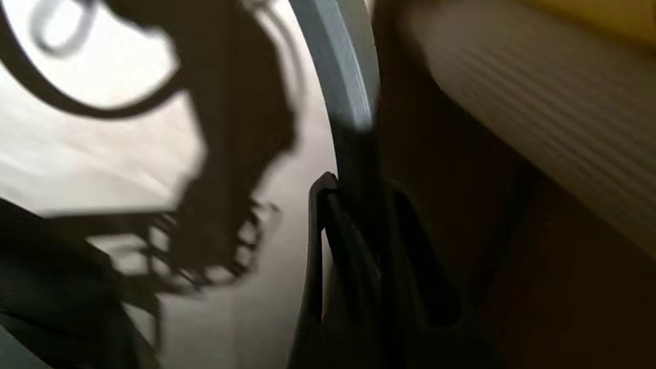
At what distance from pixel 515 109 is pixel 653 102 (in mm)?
121

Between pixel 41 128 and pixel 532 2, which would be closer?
pixel 532 2

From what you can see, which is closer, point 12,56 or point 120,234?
point 12,56

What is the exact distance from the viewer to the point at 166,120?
0.567 metres

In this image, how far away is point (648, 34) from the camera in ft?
1.084

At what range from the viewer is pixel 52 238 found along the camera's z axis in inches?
23.69

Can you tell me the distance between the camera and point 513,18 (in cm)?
43.7

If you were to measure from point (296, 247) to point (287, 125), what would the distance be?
0.778 ft

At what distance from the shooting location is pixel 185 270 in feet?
2.345

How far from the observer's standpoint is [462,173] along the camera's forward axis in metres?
0.835

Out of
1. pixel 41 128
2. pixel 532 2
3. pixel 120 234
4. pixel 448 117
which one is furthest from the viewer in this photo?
pixel 448 117

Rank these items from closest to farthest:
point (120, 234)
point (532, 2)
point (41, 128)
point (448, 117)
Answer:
point (532, 2), point (41, 128), point (120, 234), point (448, 117)

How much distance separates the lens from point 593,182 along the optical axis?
35.1 cm

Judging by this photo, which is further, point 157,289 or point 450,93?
point 157,289

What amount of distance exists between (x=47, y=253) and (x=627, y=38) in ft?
2.344

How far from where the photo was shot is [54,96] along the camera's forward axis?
1.657 feet

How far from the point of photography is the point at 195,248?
2.287 ft

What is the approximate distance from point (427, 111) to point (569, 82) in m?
0.353

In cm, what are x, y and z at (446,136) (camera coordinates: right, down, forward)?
(20.5, -8.2, 76.6)

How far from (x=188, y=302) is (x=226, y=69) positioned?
0.412 meters

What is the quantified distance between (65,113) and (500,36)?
488 mm

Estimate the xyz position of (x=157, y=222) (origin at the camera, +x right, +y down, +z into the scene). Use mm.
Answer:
(-251, 56, 647)

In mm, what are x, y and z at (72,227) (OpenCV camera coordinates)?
(-351, 59, 603)
